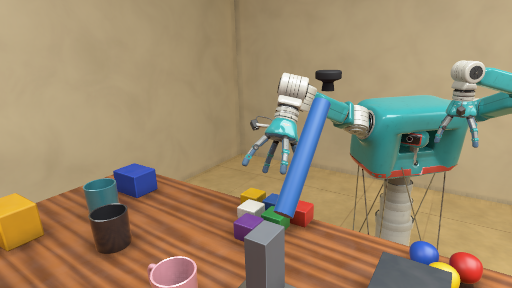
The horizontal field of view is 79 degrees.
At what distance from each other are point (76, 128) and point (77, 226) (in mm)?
1662

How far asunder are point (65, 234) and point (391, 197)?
1.289 metres

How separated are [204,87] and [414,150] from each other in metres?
2.479

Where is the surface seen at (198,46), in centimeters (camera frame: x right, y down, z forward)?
(-59.1, -100.3, 322.2)

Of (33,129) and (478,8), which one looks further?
(478,8)

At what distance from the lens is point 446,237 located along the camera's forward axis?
222.5 centimetres

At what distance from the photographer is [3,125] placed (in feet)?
6.359

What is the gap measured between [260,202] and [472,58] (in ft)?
8.244

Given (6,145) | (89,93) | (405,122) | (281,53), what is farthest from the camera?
(281,53)

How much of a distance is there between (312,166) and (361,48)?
1.365m

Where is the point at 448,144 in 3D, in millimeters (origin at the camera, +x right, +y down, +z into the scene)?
(805, 2, 1311)

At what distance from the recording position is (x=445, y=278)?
55.2cm

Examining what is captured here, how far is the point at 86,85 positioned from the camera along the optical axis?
7.636 ft

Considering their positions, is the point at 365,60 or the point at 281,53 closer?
the point at 365,60

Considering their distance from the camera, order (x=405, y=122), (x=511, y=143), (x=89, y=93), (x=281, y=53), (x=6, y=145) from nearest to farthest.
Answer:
(x=405, y=122)
(x=6, y=145)
(x=89, y=93)
(x=511, y=143)
(x=281, y=53)

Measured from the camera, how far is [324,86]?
627 millimetres

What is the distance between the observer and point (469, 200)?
273.1 centimetres

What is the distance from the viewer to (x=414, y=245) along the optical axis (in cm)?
69.3

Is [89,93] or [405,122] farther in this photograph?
[89,93]

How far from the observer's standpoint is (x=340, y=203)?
274.6cm

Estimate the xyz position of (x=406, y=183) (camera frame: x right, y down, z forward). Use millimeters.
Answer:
(636, 167, 1323)

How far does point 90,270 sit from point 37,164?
179.6cm

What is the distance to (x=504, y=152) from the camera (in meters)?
2.563
